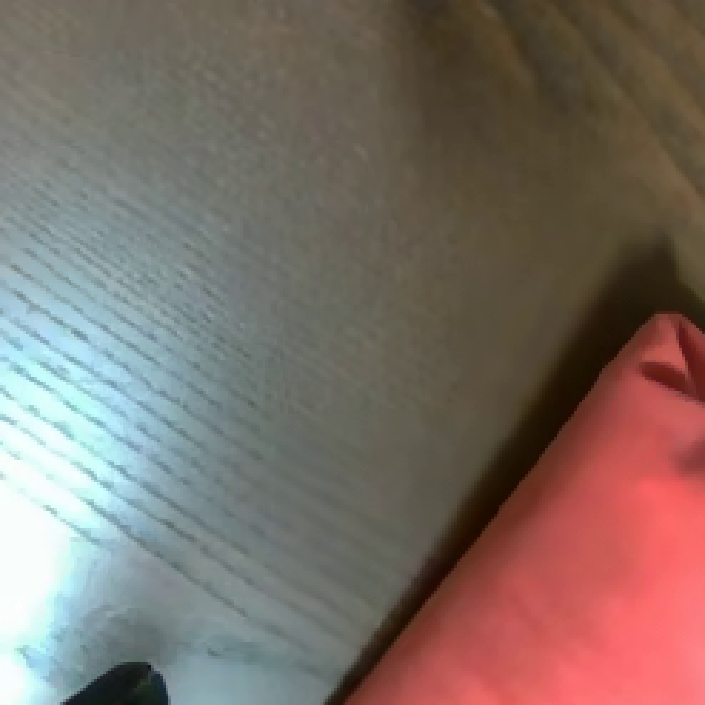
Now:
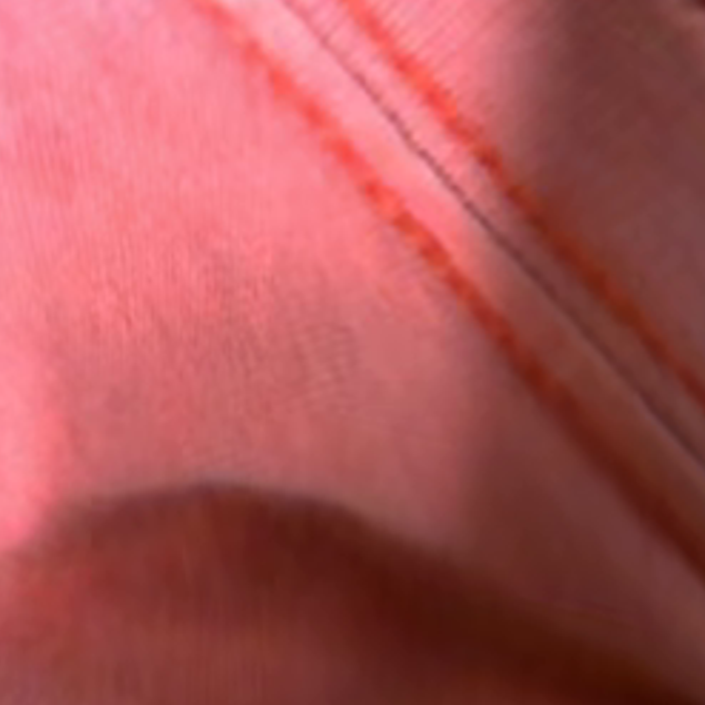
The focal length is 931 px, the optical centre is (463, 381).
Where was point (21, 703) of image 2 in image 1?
out of view
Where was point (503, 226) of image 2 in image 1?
out of view
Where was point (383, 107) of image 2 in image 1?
out of view
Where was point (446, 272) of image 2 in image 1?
out of view
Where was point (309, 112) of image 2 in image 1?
out of view
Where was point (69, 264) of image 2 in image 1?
out of view
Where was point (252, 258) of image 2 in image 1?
out of view
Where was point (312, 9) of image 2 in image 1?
out of view
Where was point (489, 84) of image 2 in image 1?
out of view
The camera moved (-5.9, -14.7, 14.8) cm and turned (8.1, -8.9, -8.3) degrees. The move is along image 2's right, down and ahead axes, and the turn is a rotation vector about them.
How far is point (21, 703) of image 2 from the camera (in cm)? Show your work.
Match in image 1: out of view, so can't triangulate
Estimated depth ~ 10.7 cm
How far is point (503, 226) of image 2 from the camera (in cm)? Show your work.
Match in image 1: out of view, so can't triangulate
Estimated depth ~ 10.2 cm
